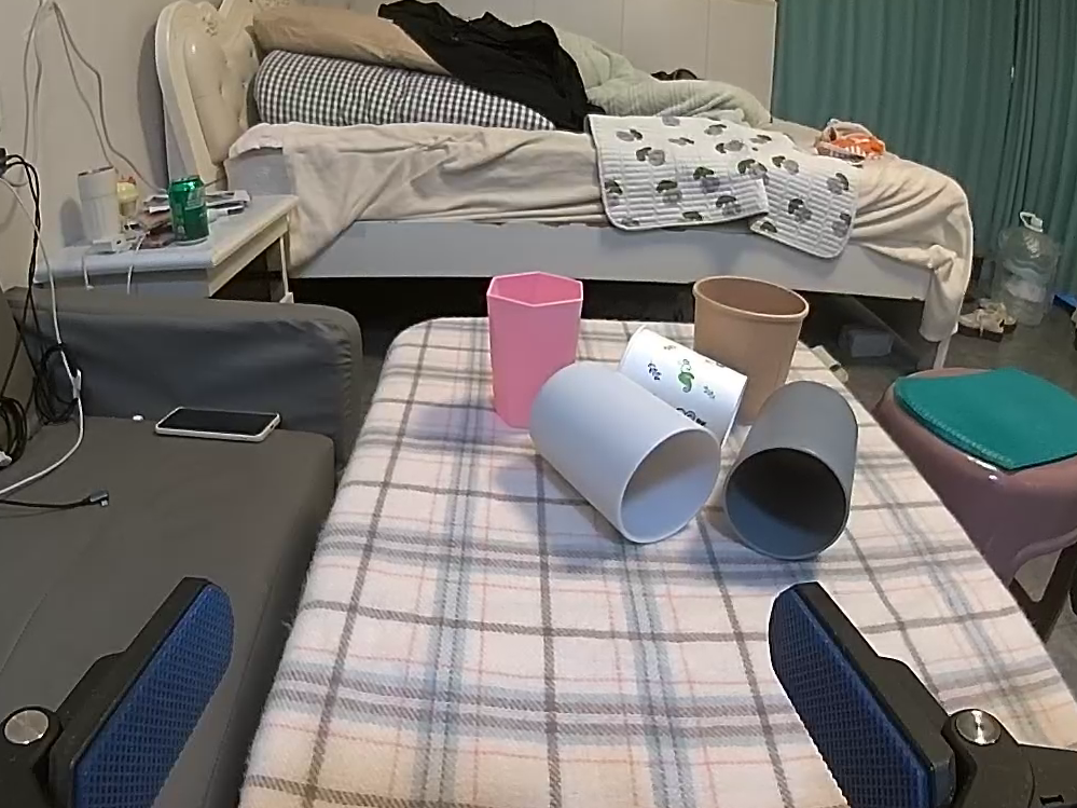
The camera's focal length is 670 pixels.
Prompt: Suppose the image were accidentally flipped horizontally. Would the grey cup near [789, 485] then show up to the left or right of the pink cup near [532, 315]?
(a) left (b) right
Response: (a) left

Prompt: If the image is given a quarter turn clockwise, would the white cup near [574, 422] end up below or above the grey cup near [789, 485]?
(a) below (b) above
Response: (b) above

